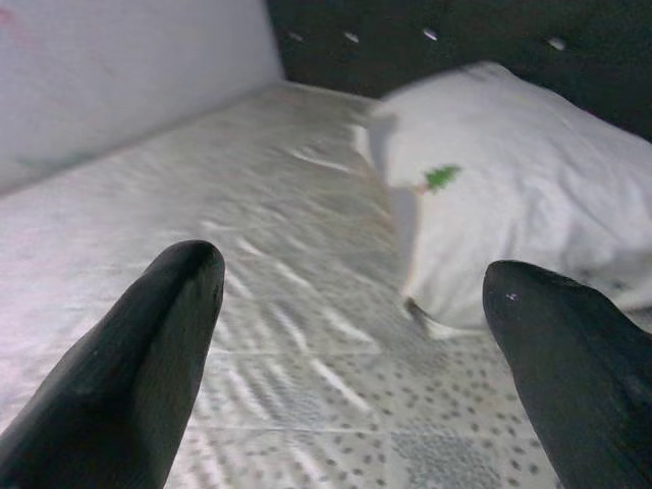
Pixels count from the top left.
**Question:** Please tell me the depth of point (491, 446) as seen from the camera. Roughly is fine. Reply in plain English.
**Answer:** In camera coordinates, point (491, 446) has a depth of 38 centimeters.

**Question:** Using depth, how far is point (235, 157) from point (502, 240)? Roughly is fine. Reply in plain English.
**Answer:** distance from point (235, 157) to point (502, 240) is roughly 74 centimeters

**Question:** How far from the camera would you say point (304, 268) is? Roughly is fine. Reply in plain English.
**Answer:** Point (304, 268) is at a depth of 63 centimeters.

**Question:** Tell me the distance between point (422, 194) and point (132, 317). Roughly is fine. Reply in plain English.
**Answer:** Straight-line distance, point (422, 194) to point (132, 317): 48 centimeters.

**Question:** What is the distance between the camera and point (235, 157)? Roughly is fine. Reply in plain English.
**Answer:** Seen from the camera, point (235, 157) lies at a depth of 101 centimeters.

